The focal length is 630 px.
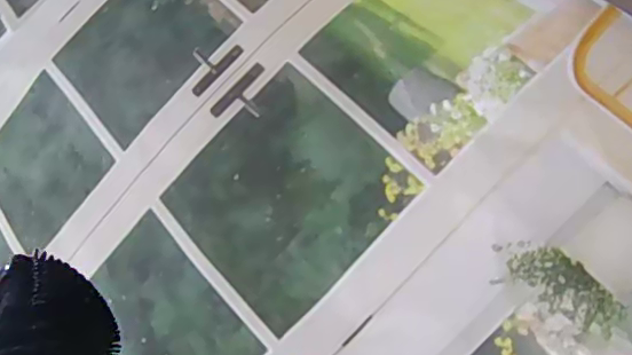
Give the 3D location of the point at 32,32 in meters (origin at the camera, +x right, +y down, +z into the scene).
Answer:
(-0.375, -0.189, 0.870)

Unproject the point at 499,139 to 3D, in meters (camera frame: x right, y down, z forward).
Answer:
(0.162, -0.032, 0.550)

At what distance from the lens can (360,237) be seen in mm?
579

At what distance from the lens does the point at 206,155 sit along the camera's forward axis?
2.233 feet

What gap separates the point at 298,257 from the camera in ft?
1.967

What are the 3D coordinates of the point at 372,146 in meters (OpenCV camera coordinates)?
(0.055, -0.028, 0.600)

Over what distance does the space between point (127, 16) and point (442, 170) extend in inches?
17.93

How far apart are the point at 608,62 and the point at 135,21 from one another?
0.538 meters

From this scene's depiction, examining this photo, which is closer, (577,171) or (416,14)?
(577,171)

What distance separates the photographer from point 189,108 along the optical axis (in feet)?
2.331

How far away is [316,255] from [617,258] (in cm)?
26.2

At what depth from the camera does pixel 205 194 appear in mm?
667

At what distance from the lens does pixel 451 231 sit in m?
0.543

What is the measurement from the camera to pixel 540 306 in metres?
0.496

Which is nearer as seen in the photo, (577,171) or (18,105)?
(577,171)

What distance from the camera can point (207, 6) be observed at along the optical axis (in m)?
0.745

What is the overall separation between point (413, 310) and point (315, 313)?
94 millimetres

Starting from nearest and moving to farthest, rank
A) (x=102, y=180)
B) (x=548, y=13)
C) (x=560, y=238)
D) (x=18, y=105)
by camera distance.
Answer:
(x=560, y=238), (x=548, y=13), (x=102, y=180), (x=18, y=105)

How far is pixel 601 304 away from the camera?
476 millimetres

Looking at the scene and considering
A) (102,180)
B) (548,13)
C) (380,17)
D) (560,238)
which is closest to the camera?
(560,238)

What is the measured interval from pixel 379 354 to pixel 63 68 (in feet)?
1.807

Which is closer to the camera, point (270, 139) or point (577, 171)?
point (577, 171)

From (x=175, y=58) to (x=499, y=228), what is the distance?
0.422 meters
